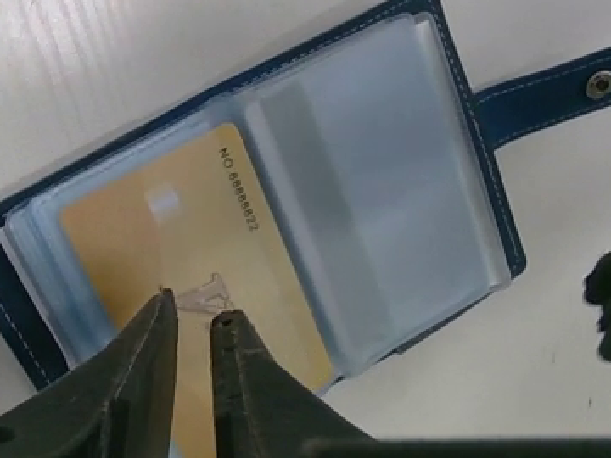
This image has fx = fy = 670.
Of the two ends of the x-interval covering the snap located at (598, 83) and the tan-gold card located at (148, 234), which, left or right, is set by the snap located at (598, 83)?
Right.

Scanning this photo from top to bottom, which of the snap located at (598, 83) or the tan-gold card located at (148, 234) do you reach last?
The tan-gold card.

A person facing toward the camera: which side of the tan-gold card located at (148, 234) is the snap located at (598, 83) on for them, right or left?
Left.

